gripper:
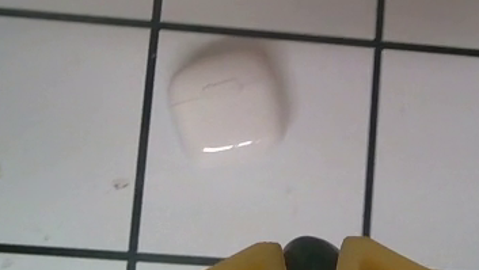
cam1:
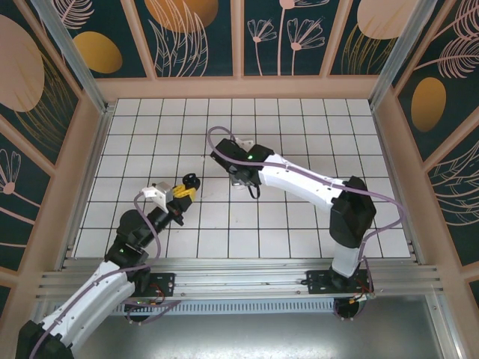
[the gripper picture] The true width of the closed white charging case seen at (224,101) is 47 mm.
